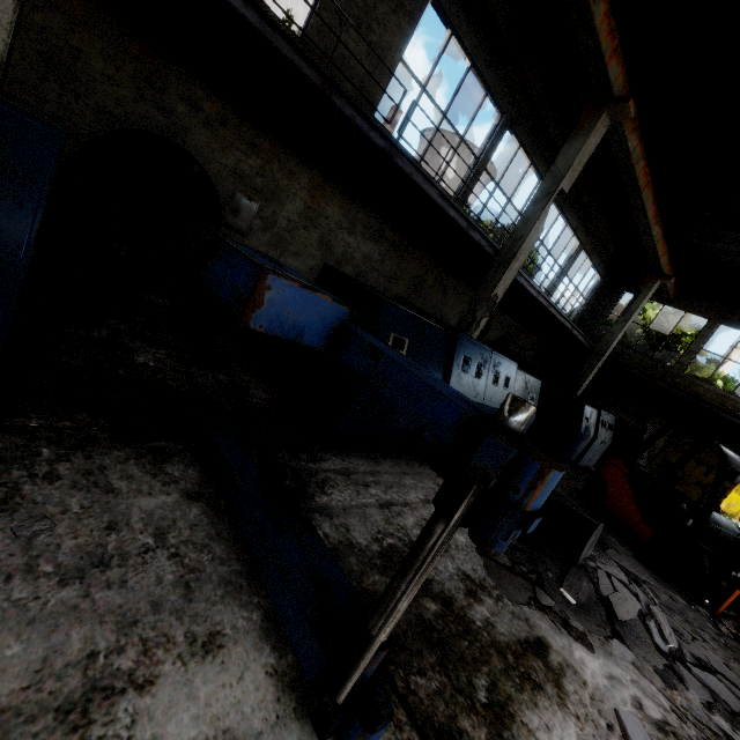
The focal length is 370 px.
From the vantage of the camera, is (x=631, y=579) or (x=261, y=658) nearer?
(x=261, y=658)

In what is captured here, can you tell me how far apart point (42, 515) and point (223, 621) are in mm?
1098

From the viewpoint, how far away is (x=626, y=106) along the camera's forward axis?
26.1ft

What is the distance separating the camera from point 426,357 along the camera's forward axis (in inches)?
188

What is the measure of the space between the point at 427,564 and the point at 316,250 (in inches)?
344

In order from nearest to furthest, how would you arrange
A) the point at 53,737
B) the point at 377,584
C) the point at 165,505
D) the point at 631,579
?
the point at 53,737
the point at 165,505
the point at 377,584
the point at 631,579

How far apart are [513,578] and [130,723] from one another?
3408 mm

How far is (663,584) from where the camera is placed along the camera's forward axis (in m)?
5.83

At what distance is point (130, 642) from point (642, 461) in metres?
16.0

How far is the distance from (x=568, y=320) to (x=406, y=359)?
1349 cm

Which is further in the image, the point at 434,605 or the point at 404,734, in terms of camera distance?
the point at 434,605

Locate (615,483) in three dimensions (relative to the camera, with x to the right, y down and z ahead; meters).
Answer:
(4.97, 2.30, 7.48)

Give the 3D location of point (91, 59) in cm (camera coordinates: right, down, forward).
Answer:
(-417, -465, 554)

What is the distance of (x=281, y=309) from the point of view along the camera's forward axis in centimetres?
181

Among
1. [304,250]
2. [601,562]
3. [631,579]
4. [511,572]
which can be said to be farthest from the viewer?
[304,250]

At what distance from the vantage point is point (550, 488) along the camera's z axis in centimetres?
132

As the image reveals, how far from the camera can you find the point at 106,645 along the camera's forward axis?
62.9 inches

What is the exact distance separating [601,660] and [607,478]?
5.27m

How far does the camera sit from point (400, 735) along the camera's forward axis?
1875mm

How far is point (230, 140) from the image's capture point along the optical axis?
7.04 m

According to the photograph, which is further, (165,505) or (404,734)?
(165,505)

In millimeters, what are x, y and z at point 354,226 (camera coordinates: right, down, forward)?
(-398, -3672, 9438)

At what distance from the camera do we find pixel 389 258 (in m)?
10.6
